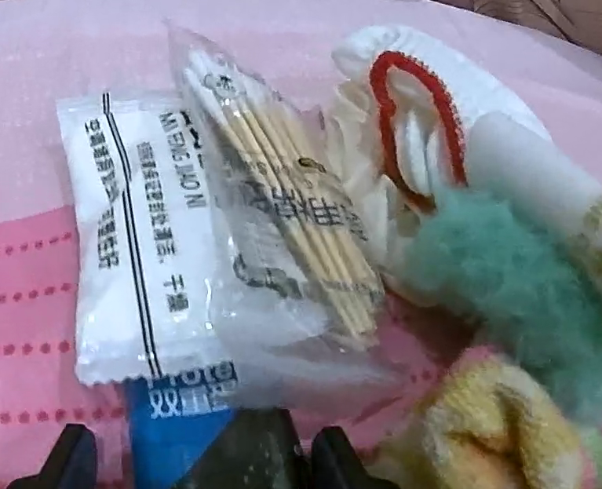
Question: Which sits further from the lens, the spot at pixel (106, 425) or the spot at pixel (435, 176)?
Answer: It would be the spot at pixel (435, 176).

Question: What's the depth to the spot at pixel (55, 179)?
Answer: Depth: 0.16 metres.

Question: I'd like the distance from the camera to the white packet @ (131, 241).
Answer: Approximately 0.11 metres.

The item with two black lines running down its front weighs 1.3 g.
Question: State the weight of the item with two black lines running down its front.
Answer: 1.3 g

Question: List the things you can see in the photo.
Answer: There is a white sachet with black print, a clear pack of cotton swabs, a blue printed packet, white fabric with a red edge, a white roll, a fluffy green item and a yellow fuzzy cloth, all on a pink cloth.

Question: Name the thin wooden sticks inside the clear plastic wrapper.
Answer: Cotton swabs

Question: Say whether the spot at pixel (151, 110) sits closer to the lens than the spot at pixel (425, 480) does.
Answer: no

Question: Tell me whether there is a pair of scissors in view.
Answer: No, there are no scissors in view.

